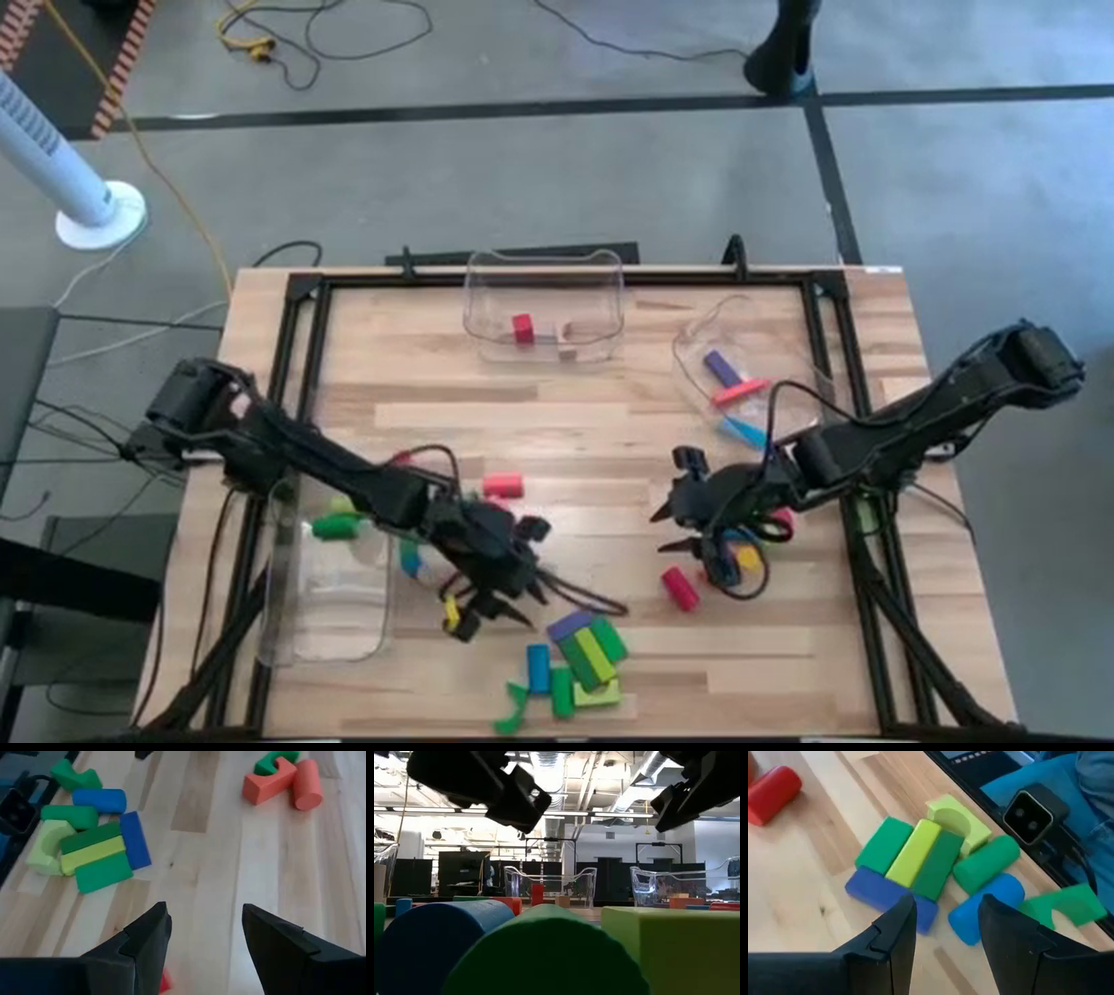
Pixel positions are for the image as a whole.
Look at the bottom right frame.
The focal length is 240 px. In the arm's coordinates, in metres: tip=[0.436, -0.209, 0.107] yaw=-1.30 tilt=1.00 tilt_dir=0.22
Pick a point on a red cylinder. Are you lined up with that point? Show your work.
Red cylinder: at (766, 796)
Going straight down, the gripper lands at: (928, 961)
Gap right in the picture ≈ -0.152 m
Gap up in the picture ≈ 0.130 m
Picture right, in the arm's axes = (cos(yaw), sin(yaw)) = (cos(-1.30), sin(-1.30)) = (0.267, -0.964)
Picture up, in the arm's axes = (-sin(yaw), cos(yaw)) = (0.964, 0.267)
Move = gap right × picture right + gap up × picture up = -0.152 × (0.267, -0.964) + 0.130 × (0.964, 0.267) = (0.085, 0.181) m
Target = tip + move = (0.436, -0.209) + (0.085, 0.181) = (0.521, -0.028) m
Distance to move = √(0.085² + 0.181²) = 0.200 m
Lined up (within 0.02 m)? 0.200 ≥ 0.02, so no
